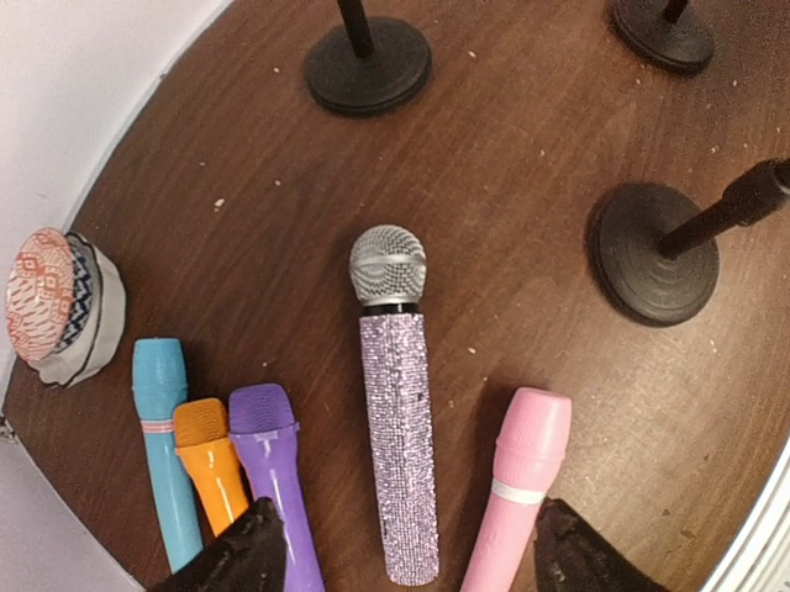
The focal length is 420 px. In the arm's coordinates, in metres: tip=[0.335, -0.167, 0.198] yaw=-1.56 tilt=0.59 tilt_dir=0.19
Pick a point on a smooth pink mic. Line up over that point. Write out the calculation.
Smooth pink mic: pixel (519, 495)
Going straight down, the gripper lands at: (443, 426)
Gap right in the image ≈ 0.050 m
Gap up in the image ≈ -0.039 m
Image right, in the arm's axes = (cos(yaw), sin(yaw)) = (cos(-1.56), sin(-1.56)) = (0.011, -1.000)
Image up, in the arm's axes = (-sin(yaw), cos(yaw)) = (1.000, 0.011)
Move = gap right × image right + gap up × image up = 0.050 × (0.011, -1.000) + (-0.039) × (1.000, 0.011) = (-0.038, -0.050) m
Target = tip + move = (0.335, -0.167) + (-0.038, -0.050) = (0.297, -0.217) m
Distance to move = √((-0.038)² + (-0.050)²) = 0.063 m
Lined up to begin with (within 0.02 m)? 0.063 ≥ 0.02, so no
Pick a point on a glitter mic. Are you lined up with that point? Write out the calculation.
Glitter mic: pixel (398, 421)
Going straight down, the gripper lands at: (443, 426)
Gap right in the image ≈ -0.025 m
Gap up in the image ≈ 0.009 m
Image right, in the arm's axes = (cos(yaw), sin(yaw)) = (cos(-1.56), sin(-1.56)) = (0.011, -1.000)
Image up, in the arm's axes = (-sin(yaw), cos(yaw)) = (1.000, 0.011)
Move = gap right × image right + gap up × image up = -0.025 × (0.011, -1.000) + 0.009 × (1.000, 0.011) = (0.009, 0.025) m
Target = tip + move = (0.335, -0.167) + (0.009, 0.025) = (0.344, -0.142) m
Distance to move = √(0.009² + 0.025²) = 0.027 m
Lined up (within 0.02 m)? 0.027 ≥ 0.02, so no
